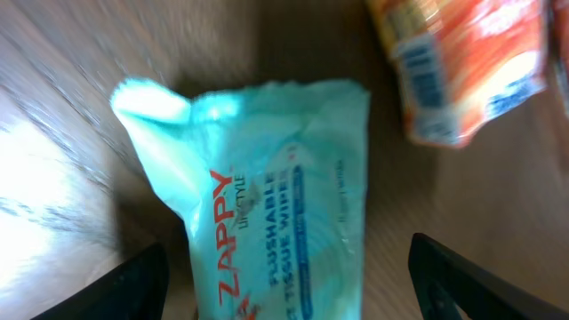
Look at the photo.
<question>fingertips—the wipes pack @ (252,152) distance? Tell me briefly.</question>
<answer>The separation between the fingertips and the wipes pack @ (252,152) measures 4.0 centimeters.</answer>
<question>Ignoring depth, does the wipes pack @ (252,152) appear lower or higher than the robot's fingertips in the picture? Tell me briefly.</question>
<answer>In the picture, the wipes pack @ (252,152) appears higher than the robot's fingertips.</answer>
